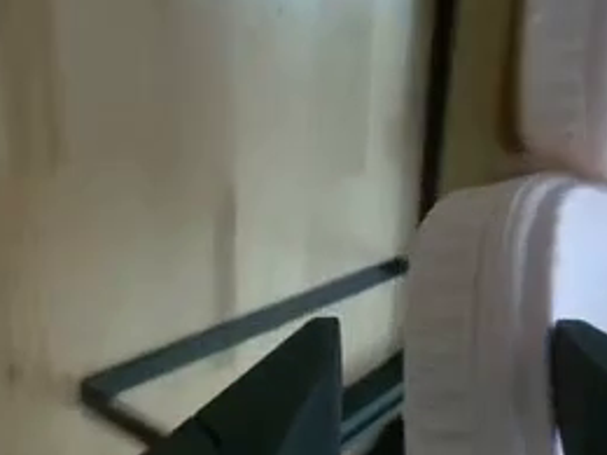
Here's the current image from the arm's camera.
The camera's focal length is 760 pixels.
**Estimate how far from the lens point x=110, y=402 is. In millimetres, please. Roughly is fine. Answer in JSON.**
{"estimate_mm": 285}

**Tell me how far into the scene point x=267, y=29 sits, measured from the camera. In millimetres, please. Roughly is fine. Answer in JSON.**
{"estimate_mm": 303}

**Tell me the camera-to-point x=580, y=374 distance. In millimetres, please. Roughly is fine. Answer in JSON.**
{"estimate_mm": 91}

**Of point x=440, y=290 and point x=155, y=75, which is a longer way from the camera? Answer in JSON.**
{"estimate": "point x=155, y=75"}

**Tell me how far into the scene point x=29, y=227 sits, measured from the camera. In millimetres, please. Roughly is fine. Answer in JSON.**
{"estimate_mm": 246}

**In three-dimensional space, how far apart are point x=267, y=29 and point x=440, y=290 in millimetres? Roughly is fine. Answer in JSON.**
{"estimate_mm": 211}

